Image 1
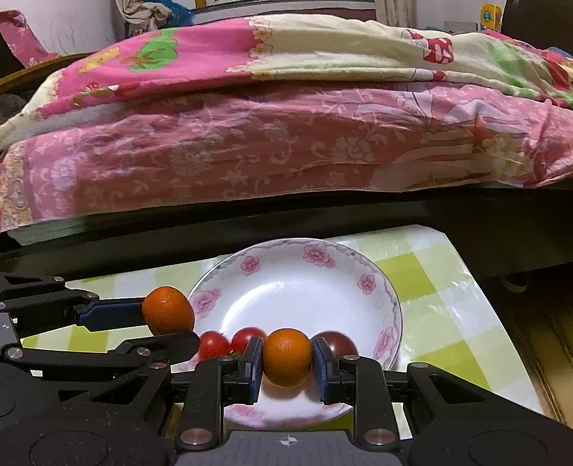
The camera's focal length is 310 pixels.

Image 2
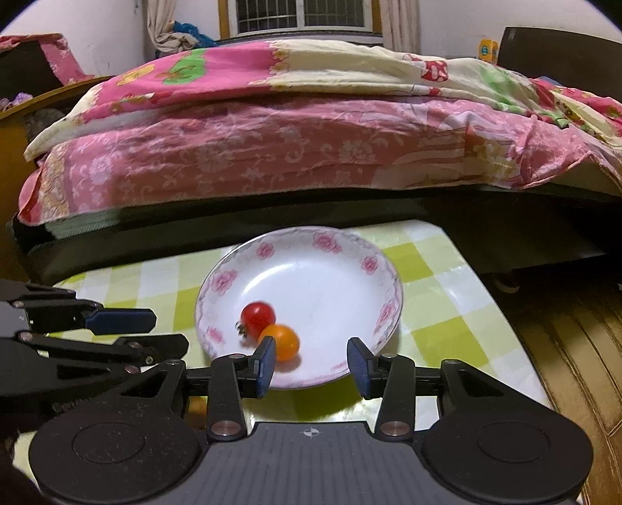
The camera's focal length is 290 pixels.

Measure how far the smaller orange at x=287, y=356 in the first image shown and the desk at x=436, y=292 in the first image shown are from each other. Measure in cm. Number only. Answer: 20.1
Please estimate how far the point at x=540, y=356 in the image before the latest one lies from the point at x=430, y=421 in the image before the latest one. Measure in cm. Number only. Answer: 67.6
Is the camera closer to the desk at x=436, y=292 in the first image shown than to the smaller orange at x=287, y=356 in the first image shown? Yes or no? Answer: No.
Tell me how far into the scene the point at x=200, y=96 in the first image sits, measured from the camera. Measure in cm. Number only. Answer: 30.2
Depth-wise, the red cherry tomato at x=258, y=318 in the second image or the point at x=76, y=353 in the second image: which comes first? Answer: point at x=76, y=353 in the second image
